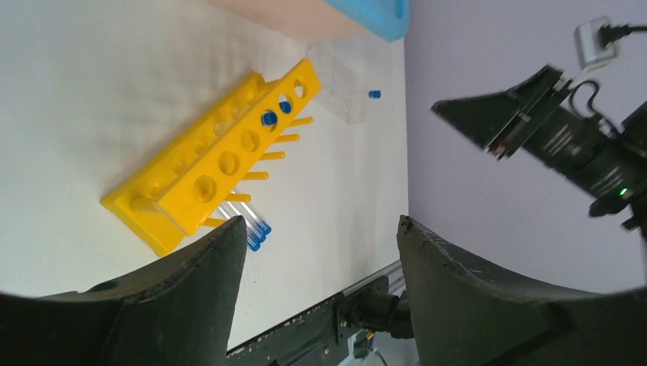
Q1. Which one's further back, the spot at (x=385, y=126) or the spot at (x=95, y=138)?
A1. spot at (x=385, y=126)

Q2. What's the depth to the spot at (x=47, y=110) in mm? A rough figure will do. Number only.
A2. 248

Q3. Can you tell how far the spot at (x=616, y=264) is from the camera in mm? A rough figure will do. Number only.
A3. 647

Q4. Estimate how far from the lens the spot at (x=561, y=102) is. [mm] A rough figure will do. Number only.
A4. 311

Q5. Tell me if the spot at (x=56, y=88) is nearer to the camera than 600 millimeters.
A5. yes

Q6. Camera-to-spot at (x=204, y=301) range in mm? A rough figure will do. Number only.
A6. 96

